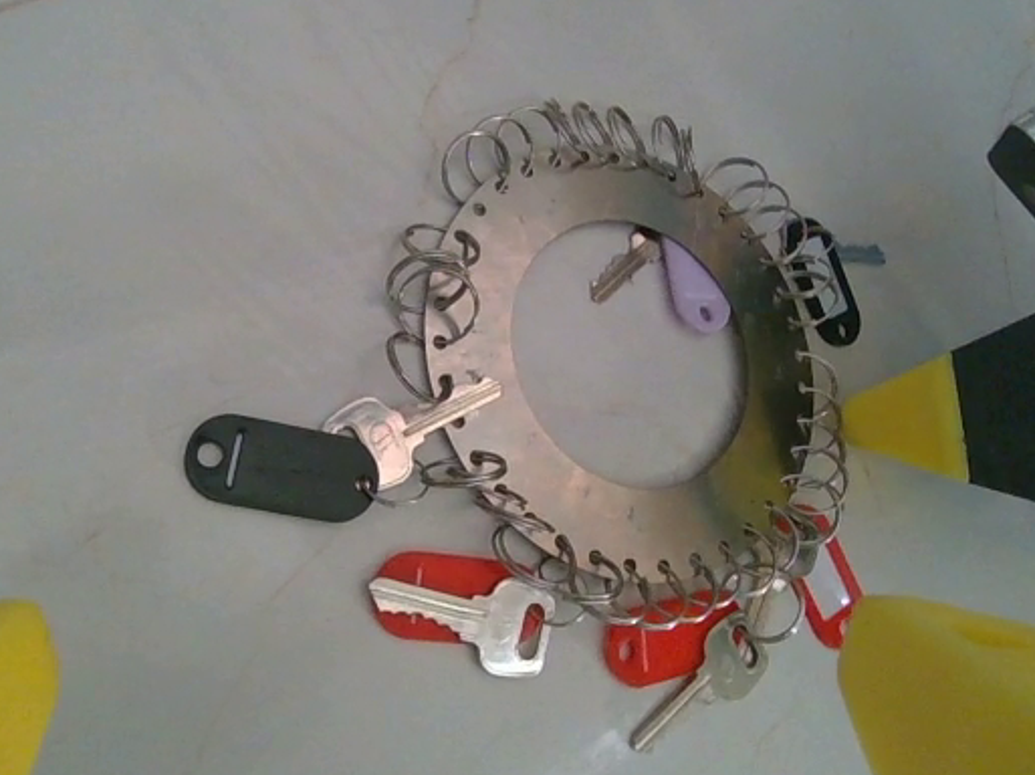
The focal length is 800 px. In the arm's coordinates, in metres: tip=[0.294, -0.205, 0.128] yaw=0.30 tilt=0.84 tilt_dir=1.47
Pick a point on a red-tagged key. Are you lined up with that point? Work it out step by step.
Red-tagged key: at (642, 658)
Spot straight below the gripper: (266, 618)
Offset right in the picture ≈ 0.106 m
Offset up in the picture ≈ -0.013 m
Picture right, in the arm's axes = (cos(yaw), sin(yaw)) = (cos(0.30), sin(0.30)) = (0.955, 0.296)
Picture up, in the arm's axes = (-sin(yaw), cos(yaw)) = (-0.296, 0.955)
Move = offset right · picture right + offset up · picture up = 0.106 · (0.955, 0.296) + (-0.013) · (-0.296, 0.955) = (0.105, 0.019) m
Target = tip + move = (0.294, -0.205) + (0.105, 0.019) = (0.399, -0.186) m
Distance to move = √(0.105² + 0.019²) = 0.107 m
Lined up (within 0.02 m)? 0.107 ≥ 0.02, so no
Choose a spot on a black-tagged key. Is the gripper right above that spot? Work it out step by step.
Black-tagged key: at (243, 461)
Spot straight below the gripper: (266, 618)
Offset right in the picture ≈ -0.010 m
Offset up in the picture ≈ 0.036 m
Picture right, in the arm's axes = (cos(yaw), sin(yaw)) = (cos(0.30), sin(0.30)) = (0.955, 0.296)
Picture up, in the arm's axes = (-sin(yaw), cos(yaw)) = (-0.296, 0.955)
Move = offset right · picture right + offset up · picture up = -0.010 · (0.955, 0.296) + 0.036 · (-0.296, 0.955) = (-0.020, 0.031) m
Target = tip + move = (0.294, -0.205) + (-0.020, 0.031) = (0.274, -0.174) m
Distance to move = √((-0.020)² + 0.031²) = 0.037 m
Lined up (within 0.02 m)? 0.037 ≥ 0.02, so no
